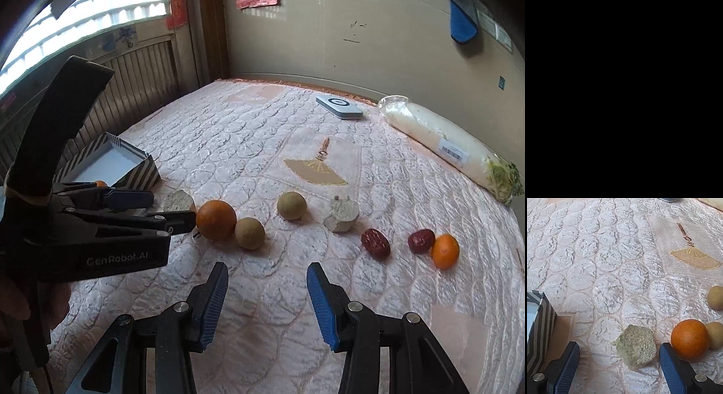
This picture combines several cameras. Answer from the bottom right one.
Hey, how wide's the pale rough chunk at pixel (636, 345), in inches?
1.2 inches
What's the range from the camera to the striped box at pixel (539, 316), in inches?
4.0 inches
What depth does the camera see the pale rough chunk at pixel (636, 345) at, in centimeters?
11.4 centimeters
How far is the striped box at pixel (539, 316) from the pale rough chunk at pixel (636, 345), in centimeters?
7.0 centimeters
